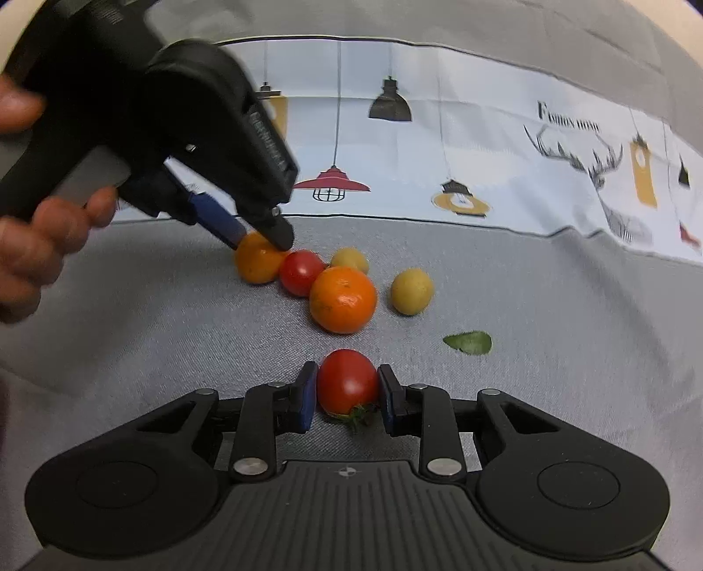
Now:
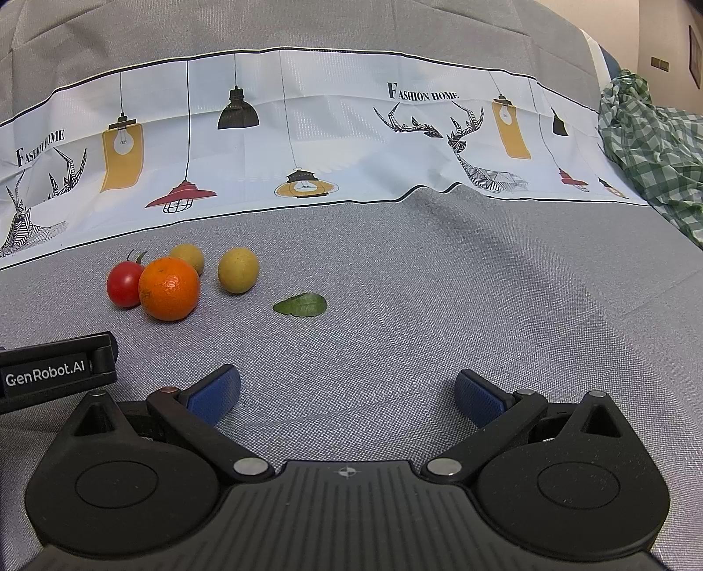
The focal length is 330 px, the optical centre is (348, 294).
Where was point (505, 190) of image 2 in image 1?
[635, 241]
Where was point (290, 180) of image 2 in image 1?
[446, 191]
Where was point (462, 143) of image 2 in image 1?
[601, 180]
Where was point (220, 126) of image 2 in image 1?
[371, 115]
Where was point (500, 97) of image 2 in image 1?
[637, 137]
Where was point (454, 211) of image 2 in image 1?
[598, 264]
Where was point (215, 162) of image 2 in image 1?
[365, 153]
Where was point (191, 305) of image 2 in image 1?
[364, 323]
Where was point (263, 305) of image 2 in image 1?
[433, 334]
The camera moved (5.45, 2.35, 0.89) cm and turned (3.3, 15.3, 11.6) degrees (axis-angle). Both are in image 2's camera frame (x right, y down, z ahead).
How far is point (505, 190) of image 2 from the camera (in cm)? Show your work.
Same point in image 1: (635, 241)
Lens distortion: too large to triangulate
Depth by eye ≈ 37.7 cm
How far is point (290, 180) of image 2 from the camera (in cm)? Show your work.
Same point in image 1: (446, 191)
Lens distortion: too large to triangulate
Depth by eye ≈ 34.4 cm
